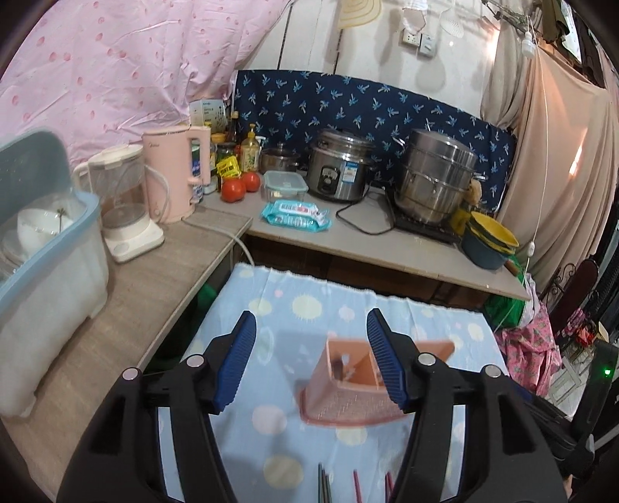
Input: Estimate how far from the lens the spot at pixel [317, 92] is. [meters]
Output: approximately 0.904 m
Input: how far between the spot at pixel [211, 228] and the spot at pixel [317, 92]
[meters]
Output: approximately 0.796 m
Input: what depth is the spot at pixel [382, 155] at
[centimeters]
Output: approximately 103.0 cm
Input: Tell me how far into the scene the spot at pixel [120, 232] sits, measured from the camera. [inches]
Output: approximately 15.7 in
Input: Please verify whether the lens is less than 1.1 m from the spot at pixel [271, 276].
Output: yes
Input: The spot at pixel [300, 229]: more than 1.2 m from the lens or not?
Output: no
